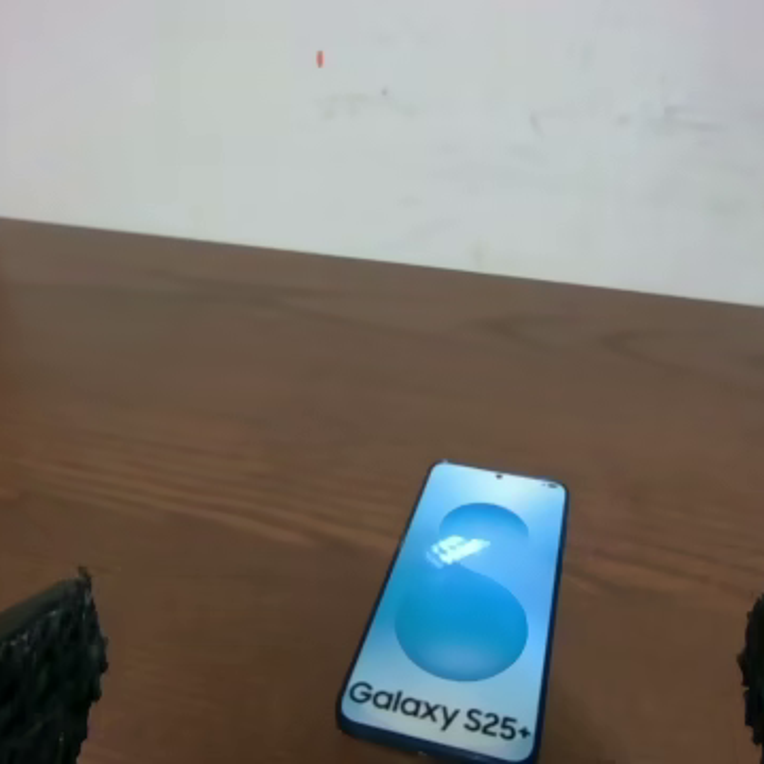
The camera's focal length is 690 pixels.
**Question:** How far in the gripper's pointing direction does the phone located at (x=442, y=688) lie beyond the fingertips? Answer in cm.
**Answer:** ~11.3 centimetres

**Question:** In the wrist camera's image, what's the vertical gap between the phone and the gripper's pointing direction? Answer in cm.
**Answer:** down: 14.7 centimetres

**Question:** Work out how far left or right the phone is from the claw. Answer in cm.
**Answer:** right: 0.4 centimetres

